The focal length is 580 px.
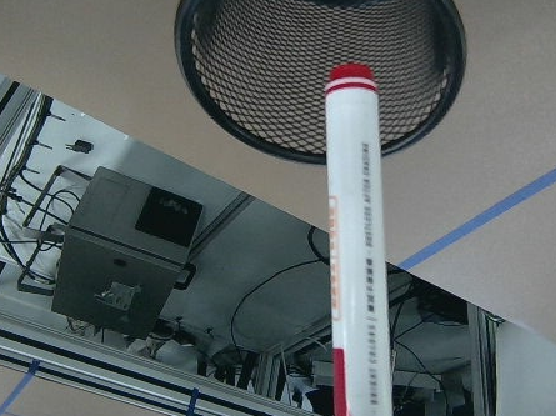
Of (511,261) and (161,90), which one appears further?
(511,261)

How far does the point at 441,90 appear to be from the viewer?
187mm

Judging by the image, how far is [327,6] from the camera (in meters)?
0.272

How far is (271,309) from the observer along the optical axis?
2.133 meters

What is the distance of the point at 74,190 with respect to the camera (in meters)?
1.680

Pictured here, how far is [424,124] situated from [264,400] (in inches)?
34.93

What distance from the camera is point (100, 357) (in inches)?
35.24

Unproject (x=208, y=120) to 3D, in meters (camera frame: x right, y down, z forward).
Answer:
(-0.041, -0.052, 0.349)

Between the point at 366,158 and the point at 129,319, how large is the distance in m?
1.709

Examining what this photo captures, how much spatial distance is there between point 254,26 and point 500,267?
0.285 metres

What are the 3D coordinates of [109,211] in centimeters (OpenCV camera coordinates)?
(-42.7, 0.9, 151.6)

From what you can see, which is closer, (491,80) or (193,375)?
(491,80)

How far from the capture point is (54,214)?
174.5cm

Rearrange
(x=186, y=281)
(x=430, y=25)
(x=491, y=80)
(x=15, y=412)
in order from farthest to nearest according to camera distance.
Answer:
(x=186, y=281)
(x=15, y=412)
(x=491, y=80)
(x=430, y=25)

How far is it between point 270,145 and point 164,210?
138.6 centimetres

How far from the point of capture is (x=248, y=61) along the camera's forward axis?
0.750ft

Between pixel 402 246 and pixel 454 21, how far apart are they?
279 mm

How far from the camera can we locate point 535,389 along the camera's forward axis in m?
1.041

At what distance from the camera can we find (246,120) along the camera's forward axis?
0.216 metres

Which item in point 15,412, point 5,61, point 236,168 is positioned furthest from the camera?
point 15,412

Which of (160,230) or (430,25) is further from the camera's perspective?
(160,230)

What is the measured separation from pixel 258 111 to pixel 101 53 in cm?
14.3

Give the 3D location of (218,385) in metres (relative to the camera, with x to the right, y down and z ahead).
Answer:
(-0.098, 0.294, 0.978)
